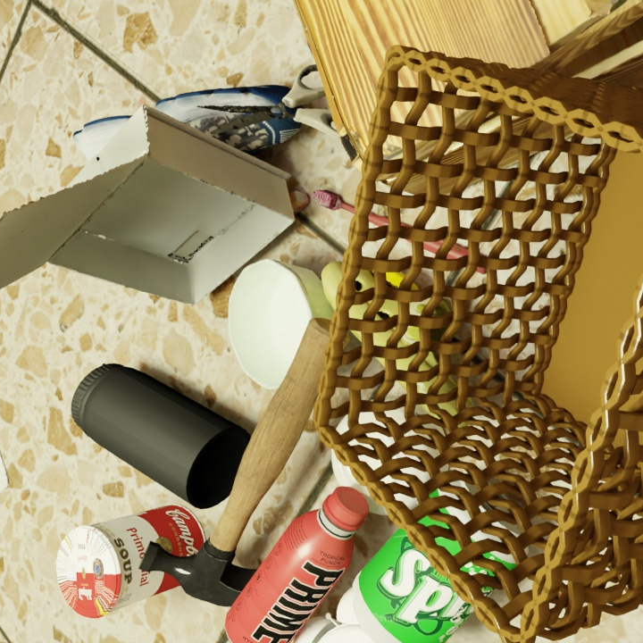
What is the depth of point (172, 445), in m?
0.787
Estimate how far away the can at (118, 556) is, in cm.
82.1
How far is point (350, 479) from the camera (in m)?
0.687
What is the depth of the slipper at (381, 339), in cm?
67.9
